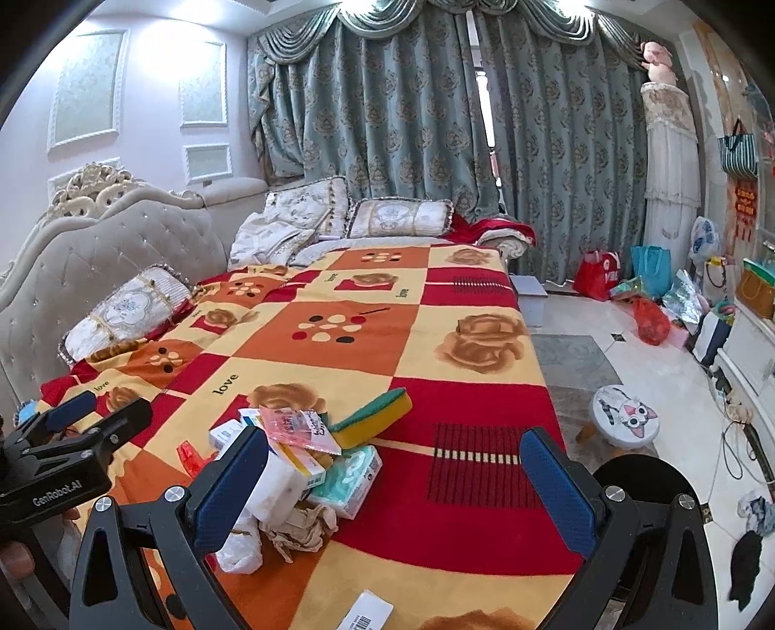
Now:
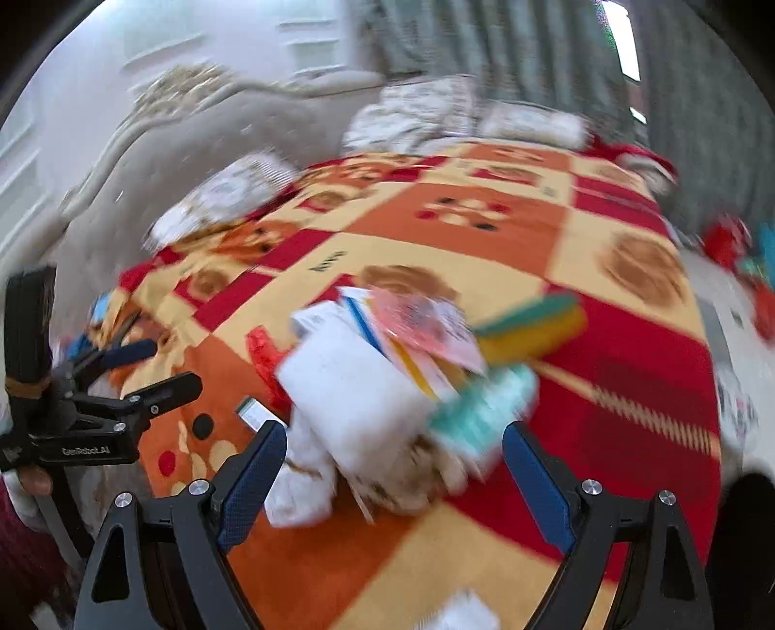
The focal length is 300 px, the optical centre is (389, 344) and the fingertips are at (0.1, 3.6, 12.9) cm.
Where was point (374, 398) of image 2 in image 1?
[273, 478]
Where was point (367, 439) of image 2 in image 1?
[274, 504]
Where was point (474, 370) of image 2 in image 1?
[334, 453]
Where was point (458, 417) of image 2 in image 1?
[328, 483]
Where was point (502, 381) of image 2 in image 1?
[353, 457]
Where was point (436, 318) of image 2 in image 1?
[305, 424]
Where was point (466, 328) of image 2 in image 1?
[325, 428]
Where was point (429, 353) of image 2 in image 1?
[301, 447]
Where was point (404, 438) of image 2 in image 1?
[294, 499]
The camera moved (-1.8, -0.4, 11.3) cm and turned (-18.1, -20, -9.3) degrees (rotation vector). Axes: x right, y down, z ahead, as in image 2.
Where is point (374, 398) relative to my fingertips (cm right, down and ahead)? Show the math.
In image 1: (273, 478)
Lens distortion: too large to triangulate
Depth by eye ≈ 14.5 cm
Right of the camera = (x - centre x) * depth / focal length = (374 - 389) * 14.5 / 300 = -0.7 cm
Down from the camera = (y - centre y) * depth / focal length = (398 - 344) * 14.5 / 300 = 2.6 cm
From the fingertips = (right, down, depth) - fingertips = (-0.7, 2.6, 14.5) - (0.1, 3.6, 12.9) = (-0.8, -1.0, 1.6) cm
Would closing now pinch that exact spot? no
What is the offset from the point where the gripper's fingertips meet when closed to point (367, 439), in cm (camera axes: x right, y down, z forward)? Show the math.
In image 1: (274, 504)
Lens distortion: too large to triangulate
Depth by eye ≈ 13.8 cm
Right of the camera = (x - centre x) * depth / focal length = (367 - 389) * 13.8 / 300 = -1.0 cm
Down from the camera = (y - centre y) * depth / focal length = (439 - 344) * 13.8 / 300 = 4.4 cm
From the fingertips = (right, down, depth) - fingertips = (-1.0, 4.4, 13.8) - (0.1, 3.6, 12.9) = (-1.1, 0.8, 0.9) cm
Would closing now pinch that exact spot? maybe
